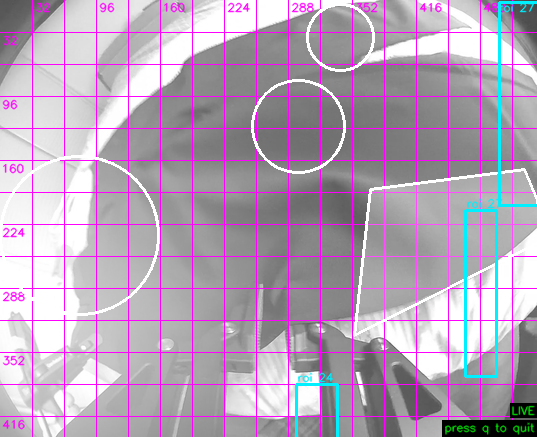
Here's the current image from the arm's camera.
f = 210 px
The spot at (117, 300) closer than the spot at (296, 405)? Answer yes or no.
no
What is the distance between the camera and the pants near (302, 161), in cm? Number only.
13.2
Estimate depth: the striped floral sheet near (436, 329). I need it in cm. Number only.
8.5
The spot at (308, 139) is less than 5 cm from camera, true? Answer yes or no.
no
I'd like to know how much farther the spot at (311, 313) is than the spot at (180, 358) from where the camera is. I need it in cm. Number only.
3.2
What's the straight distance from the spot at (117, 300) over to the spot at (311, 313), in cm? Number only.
20.3
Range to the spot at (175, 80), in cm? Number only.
22.9
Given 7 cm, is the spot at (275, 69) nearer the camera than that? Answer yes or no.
no
